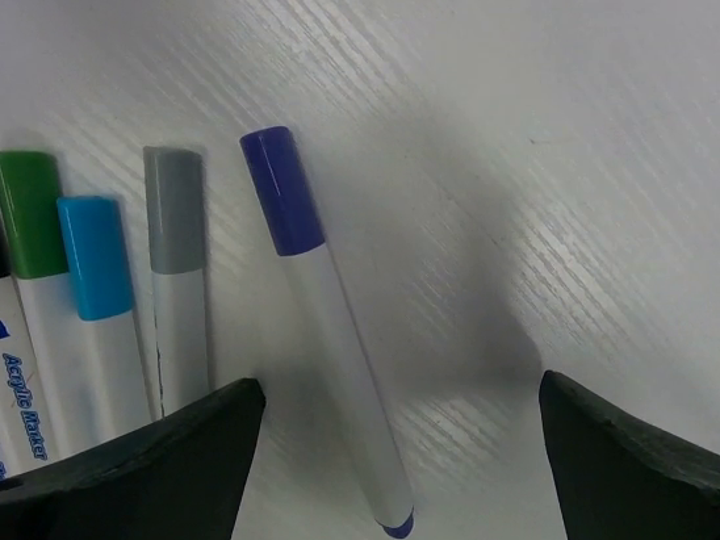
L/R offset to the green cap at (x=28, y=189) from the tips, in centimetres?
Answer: Left by 8.9 centimetres
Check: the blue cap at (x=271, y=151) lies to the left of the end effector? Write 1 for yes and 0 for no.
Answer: 1
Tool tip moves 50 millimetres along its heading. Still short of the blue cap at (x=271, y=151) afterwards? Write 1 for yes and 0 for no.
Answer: 0
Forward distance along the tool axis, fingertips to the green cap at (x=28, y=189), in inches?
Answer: 0.9 inches
